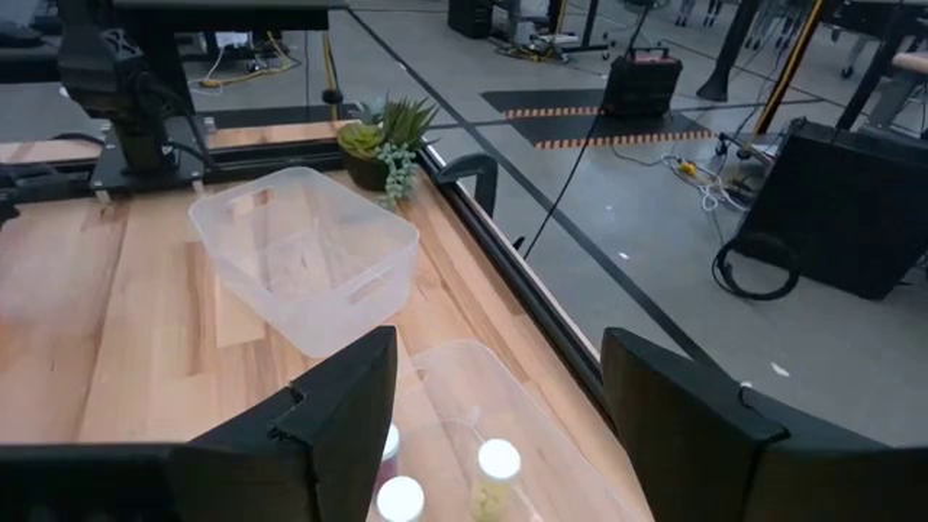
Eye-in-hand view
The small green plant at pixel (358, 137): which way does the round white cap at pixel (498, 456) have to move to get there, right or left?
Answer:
left
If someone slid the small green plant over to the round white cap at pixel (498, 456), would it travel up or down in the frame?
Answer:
down
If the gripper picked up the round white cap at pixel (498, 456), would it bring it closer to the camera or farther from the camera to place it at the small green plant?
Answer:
farther
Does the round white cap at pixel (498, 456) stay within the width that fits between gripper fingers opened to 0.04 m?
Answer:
yes
